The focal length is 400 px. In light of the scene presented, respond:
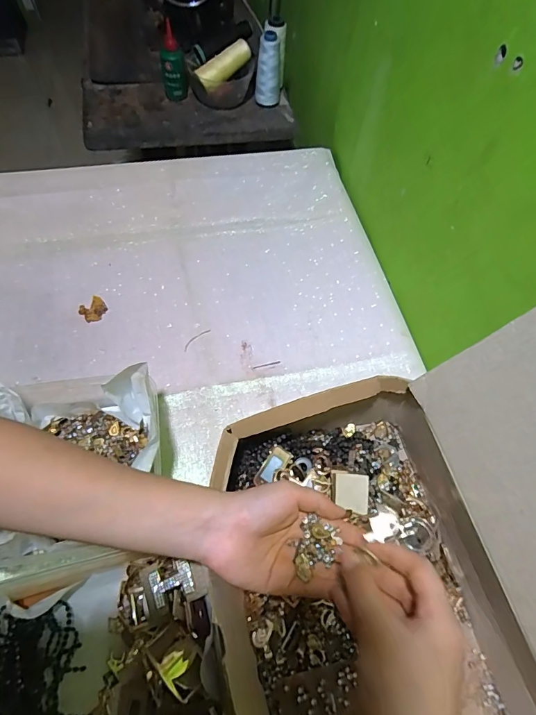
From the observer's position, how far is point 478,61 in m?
0.367

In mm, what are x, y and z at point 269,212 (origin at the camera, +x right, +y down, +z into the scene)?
(2, -227, 634)

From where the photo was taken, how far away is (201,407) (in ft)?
1.582

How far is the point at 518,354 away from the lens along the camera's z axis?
312 millimetres

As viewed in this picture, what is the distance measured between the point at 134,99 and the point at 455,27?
23.75 inches

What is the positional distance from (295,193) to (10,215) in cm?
43.4

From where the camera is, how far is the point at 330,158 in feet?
2.255

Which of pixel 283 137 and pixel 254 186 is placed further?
pixel 283 137

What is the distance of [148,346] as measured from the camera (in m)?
0.518

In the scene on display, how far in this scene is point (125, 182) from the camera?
0.645 meters

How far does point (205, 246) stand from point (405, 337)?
31.8 centimetres

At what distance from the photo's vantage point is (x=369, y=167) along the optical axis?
59.1cm

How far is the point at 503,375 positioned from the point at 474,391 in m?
0.026

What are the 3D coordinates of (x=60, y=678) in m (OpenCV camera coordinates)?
(-0.178, 0.276, 0.348)

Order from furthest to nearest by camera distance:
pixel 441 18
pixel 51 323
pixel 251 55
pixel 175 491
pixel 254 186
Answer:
pixel 251 55
pixel 254 186
pixel 51 323
pixel 441 18
pixel 175 491

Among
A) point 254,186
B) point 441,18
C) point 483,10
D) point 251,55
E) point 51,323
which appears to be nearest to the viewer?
point 483,10

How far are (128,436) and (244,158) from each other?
1.663ft

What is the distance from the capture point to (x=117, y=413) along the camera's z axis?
450 mm

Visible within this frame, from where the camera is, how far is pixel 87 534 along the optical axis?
0.277 meters

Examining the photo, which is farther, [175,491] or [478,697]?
[478,697]

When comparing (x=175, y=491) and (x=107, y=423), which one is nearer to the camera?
(x=175, y=491)

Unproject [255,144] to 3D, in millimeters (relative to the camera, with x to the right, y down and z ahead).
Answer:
(-23, -397, 752)

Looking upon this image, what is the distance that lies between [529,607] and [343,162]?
0.637m
